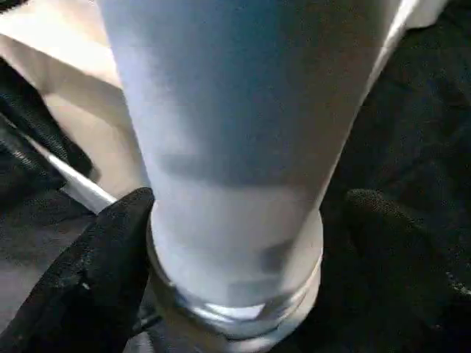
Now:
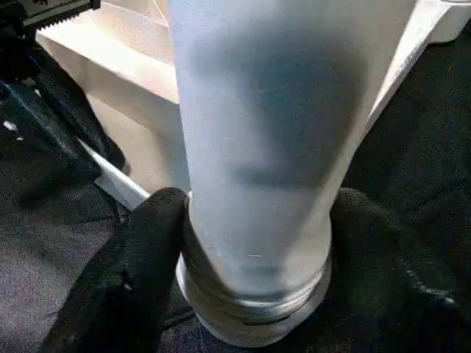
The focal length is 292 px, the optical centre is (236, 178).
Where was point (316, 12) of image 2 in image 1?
out of view
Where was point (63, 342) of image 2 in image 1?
on the gripper
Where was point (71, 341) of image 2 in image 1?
on the gripper
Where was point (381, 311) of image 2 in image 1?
on the gripper
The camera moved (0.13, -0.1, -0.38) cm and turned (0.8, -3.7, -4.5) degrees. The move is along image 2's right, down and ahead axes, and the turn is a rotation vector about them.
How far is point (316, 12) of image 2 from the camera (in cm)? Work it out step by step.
Same point in image 1: out of view, so can't triangulate
Depth ≈ 4.2 cm
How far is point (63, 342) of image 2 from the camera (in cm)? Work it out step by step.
Same point in image 1: it moves with the camera, so can't triangulate
Depth ≈ 5.3 cm
